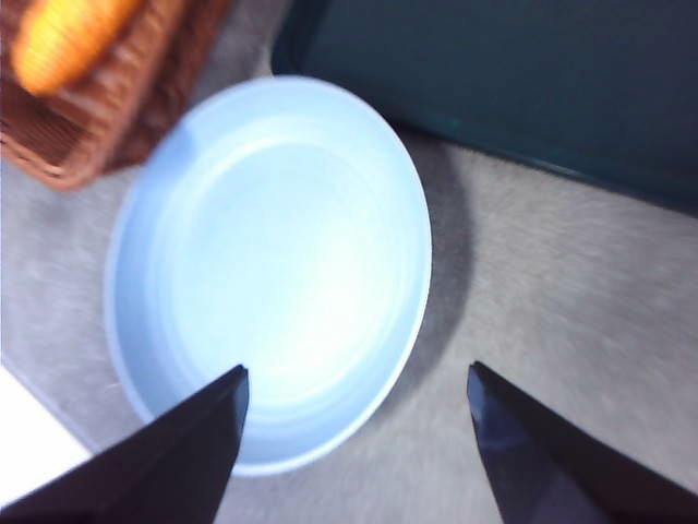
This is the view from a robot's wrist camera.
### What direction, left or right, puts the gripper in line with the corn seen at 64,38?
left

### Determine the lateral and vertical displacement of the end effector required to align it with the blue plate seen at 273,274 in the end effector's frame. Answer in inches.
1.9 in left, then 1.3 in down

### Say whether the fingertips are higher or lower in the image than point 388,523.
higher

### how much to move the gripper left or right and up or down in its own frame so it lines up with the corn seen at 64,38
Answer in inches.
7.6 in left, then 3.6 in up

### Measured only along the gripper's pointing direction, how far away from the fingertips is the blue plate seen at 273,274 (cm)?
roughly 14.7 cm

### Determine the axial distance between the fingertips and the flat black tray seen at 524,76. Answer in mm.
roughly 137 mm

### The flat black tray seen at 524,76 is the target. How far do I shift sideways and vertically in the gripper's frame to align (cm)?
7.5 cm right, then 6.9 cm up

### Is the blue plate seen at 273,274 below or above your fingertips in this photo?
above

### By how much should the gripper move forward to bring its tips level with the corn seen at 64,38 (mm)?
roughly 249 mm

